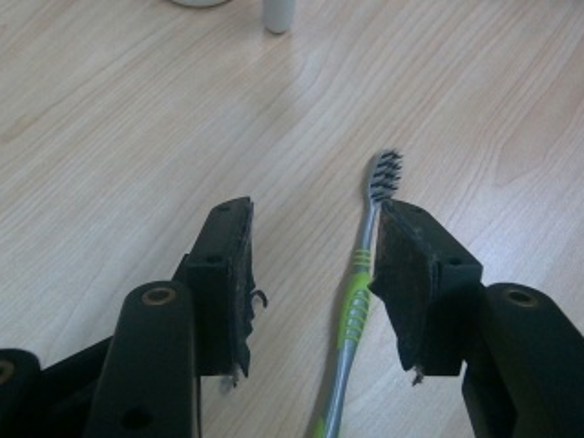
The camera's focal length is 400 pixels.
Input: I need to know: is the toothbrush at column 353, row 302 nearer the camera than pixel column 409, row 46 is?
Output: yes
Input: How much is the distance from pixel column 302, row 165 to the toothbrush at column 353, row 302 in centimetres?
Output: The 3D distance between pixel column 302, row 165 and the toothbrush at column 353, row 302 comes to 7.8 cm.
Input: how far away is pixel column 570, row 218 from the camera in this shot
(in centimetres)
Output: The camera's distance to pixel column 570, row 218 comes out to 22.0 cm.
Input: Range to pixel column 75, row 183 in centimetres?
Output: The scene depth at pixel column 75, row 183 is 20.8 cm.
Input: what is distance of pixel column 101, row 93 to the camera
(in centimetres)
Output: In this image, the depth of pixel column 101, row 93 is roughly 22.2 cm.
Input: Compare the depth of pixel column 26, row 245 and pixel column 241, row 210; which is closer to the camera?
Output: Comparing pixel column 26, row 245 and pixel column 241, row 210, the smaller distance from the camera belongs to pixel column 241, row 210.
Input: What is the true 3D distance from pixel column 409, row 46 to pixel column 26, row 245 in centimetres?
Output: The distance of pixel column 409, row 46 from pixel column 26, row 245 is about 24.3 cm.
